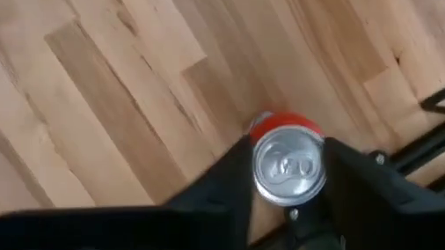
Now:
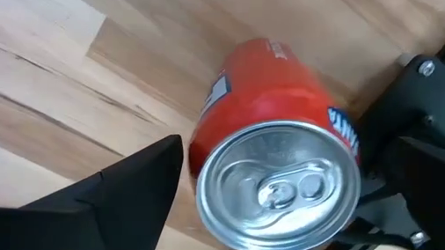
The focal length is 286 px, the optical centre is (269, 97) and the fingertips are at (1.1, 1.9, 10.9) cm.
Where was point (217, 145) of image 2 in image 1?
[268, 131]
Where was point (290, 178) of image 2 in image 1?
[297, 158]
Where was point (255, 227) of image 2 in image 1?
[272, 183]
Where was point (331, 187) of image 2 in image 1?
[314, 170]
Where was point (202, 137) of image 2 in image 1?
[257, 129]
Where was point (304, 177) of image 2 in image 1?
[304, 160]
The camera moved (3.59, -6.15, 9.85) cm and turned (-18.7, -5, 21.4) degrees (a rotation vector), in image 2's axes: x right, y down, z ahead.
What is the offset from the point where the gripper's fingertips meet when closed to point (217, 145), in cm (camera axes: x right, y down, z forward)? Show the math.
In image 1: (268, 131)
Lens distortion: small
With the camera's turn undone = (268, 131) rotated by (18.7, 5, -21.4) degrees = (288, 32)
Shift in y = 32 - 145 = -113 px
Pixels from centre = 32 - 97 = -65 px
Depth = (focal length * move down - pixels from centre * move ahead) / shift = (286 * (-6.15) - (-65) * 9.85) / (-113) = (-1758.9 - (-640.25)) / (-113) = -1118.65 / (-113) = 9.9 cm
Right of the camera = (x - centre x) * depth / focal length = (217 - 269) * 9.9 / 286 = -1.8 cm
Down from the camera = (y - centre y) * depth / focal length = (145 - 97) * 9.9 / 286 = 1.7 cm
From the fingertips = (right, down, depth) - fingertips = (-1.8, 1.7, 9.9) - (1.1, 1.9, 10.9) = (-2.9, -0.2, -1.0) cm
Is that point where the fingertips would close? maybe
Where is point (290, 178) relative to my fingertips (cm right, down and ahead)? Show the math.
In image 1: (297, 158)
Lens distortion: small
With the camera's turn undone = (297, 158) rotated by (18.7, 5, -21.4) degrees = (325, 47)
Shift in y = 47 - 178 = -131 px
Pixels from centre = 47 - 97 = -50 px
Depth = (focal length * move down - pixels from centre * move ahead) / shift = (286 * (-6.15) - (-50) * 9.85) / (-131) = (-1758.9 - (-492.5)) / (-131) = -1266.4 / (-131) = 9.7 cm
Right of the camera = (x - centre x) * depth / focal length = (290 - 269) * 9.7 / 286 = 0.7 cm
Down from the camera = (y - centre y) * depth / focal length = (178 - 97) * 9.7 / 286 = 2.7 cm
From the fingertips = (right, down, depth) - fingertips = (0.7, 2.7, 9.7) - (1.1, 1.9, 10.9) = (-0.4, 0.8, -1.2) cm
Is that point where the fingertips would close? yes
